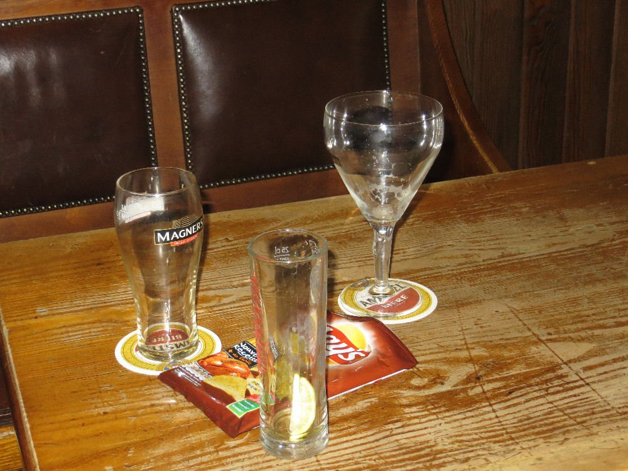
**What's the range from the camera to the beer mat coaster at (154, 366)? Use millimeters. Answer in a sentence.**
From where the picture was taken, the beer mat coaster at (154, 366) is about 1008 millimeters away.

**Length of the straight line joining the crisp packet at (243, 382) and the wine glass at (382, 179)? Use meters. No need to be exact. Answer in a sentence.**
The vector from the crisp packet at (243, 382) to the wine glass at (382, 179) has a length of 0.25 meters.

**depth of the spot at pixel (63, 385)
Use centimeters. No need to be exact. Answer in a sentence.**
Measured from the camera, the spot at pixel (63, 385) is 98 centimeters away.

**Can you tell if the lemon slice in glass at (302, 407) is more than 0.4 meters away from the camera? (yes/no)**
Yes.

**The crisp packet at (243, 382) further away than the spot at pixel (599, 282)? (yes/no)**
No.

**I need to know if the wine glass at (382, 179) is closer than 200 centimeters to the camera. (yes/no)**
Yes.

